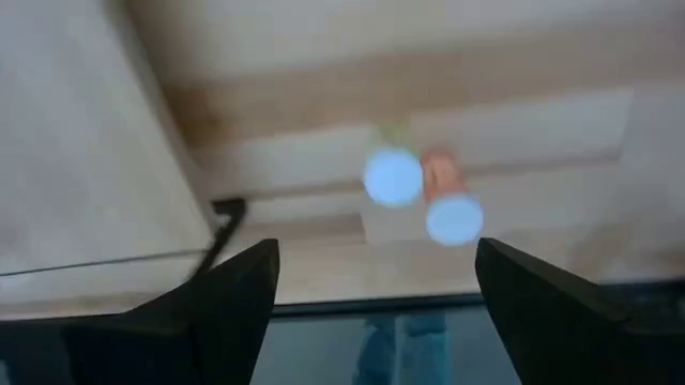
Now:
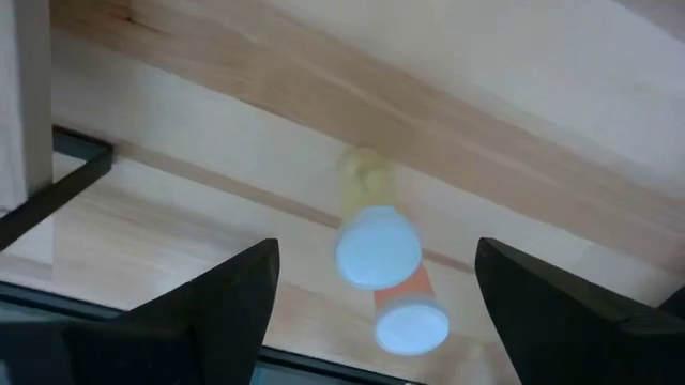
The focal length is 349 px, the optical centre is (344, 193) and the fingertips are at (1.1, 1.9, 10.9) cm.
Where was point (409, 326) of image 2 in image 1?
[450, 218]
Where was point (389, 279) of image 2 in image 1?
[413, 190]
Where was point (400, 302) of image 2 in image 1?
[435, 203]
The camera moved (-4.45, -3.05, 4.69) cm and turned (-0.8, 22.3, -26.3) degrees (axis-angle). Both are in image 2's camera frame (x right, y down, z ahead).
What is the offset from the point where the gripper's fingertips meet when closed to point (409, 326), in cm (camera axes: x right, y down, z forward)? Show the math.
Match in image 1: (450, 218)
Lens distortion: small
Corrected for the turn = (450, 218) rotated by (0.8, -22.3, 26.3) degrees = (295, 225)
Disparity in x = 295 - 409 = -114 px
Pixels from centre = 295 - 344 = -49 px
Depth = (focal length * move right - pixels from centre * move ahead) / disparity = (349 * (-4.45) - (-49) * 4.69) / (-114) = (-1553.05 - (-229.81)) / (-114) = -1323.24 / (-114) = 11.6 cm
Right of the camera = (x - centre x) * depth / focal length = (409 - 344) * 11.6 / 349 = 2.2 cm
Down from the camera = (y - centre y) * depth / focal length = (326 - 193) * 11.6 / 349 = 4.4 cm
From the fingertips = (right, down, depth) - fingertips = (2.2, 4.4, 11.6) - (1.1, 1.9, 10.9) = (1.1, 2.5, 0.7) cm
Between the fingers? no
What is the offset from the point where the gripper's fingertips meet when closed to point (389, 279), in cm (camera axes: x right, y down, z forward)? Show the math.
Match in image 1: (413, 190)
Lens distortion: small
Corrected for the turn = (413, 190) rotated by (0.8, -22.3, 26.3) degrees = (275, 185)
Disparity in x = 275 - 389 = -114 px
Pixels from centre = 275 - 344 = -69 px
Depth = (focal length * move right - pixels from centre * move ahead) / disparity = (349 * (-4.45) - (-69) * 4.69) / (-114) = (-1553.05 - (-323.61)) / (-114) = -1229.44 / (-114) = 10.8 cm
Right of the camera = (x - centre x) * depth / focal length = (389 - 344) * 10.8 / 349 = 1.4 cm
Down from the camera = (y - centre y) * depth / focal length = (279 - 193) * 10.8 / 349 = 2.7 cm
From the fingertips = (right, down, depth) - fingertips = (1.4, 2.7, 10.8) - (1.1, 1.9, 10.9) = (0.3, 0.8, -0.1) cm
Between the fingers? yes
